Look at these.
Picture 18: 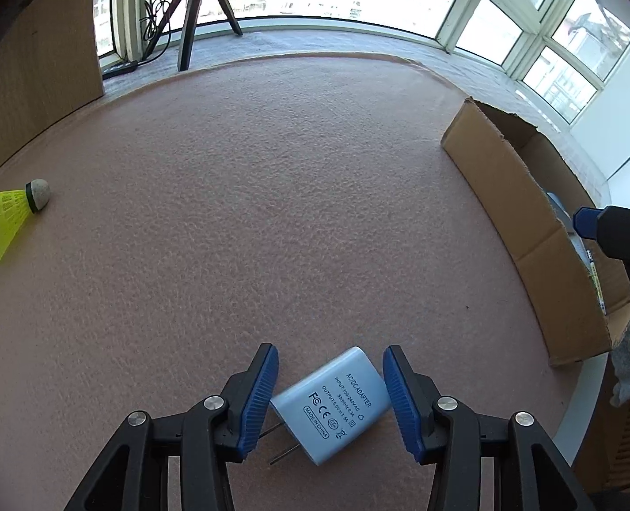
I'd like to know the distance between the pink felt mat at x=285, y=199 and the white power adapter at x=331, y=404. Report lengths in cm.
12.7 cm.
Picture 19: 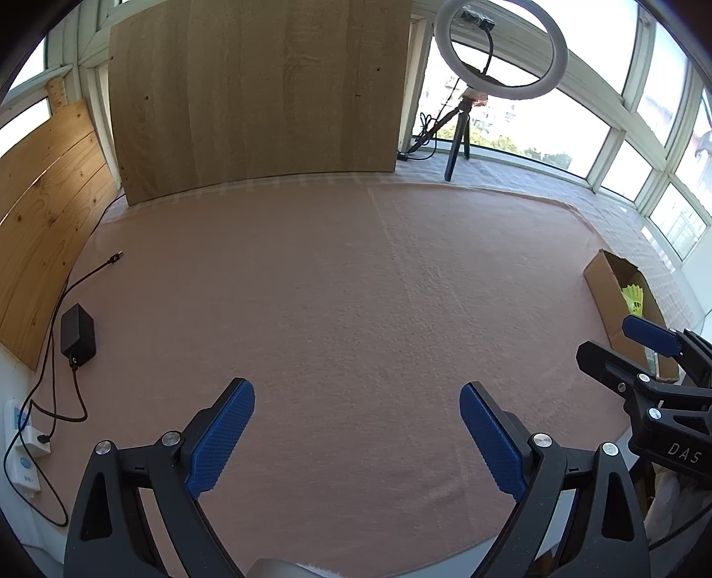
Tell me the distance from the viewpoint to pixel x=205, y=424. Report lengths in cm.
7.4 cm.
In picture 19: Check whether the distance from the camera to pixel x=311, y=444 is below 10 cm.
No.
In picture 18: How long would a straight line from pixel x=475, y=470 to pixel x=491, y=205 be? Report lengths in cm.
22.7 cm.
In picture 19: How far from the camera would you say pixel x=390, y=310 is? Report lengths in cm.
29.9 cm.
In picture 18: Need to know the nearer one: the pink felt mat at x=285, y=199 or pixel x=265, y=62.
The pink felt mat at x=285, y=199.
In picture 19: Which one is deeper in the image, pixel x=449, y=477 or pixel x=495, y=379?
Pixel x=495, y=379.
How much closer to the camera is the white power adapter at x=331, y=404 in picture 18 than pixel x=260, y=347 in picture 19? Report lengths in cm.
15.8 cm.
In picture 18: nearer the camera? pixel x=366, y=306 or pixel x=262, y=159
Pixel x=366, y=306.
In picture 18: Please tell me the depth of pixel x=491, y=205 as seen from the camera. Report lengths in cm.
20.6 cm.
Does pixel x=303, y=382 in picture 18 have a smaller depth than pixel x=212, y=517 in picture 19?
Yes.
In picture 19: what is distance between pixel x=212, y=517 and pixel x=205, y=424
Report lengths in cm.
17.9 cm.
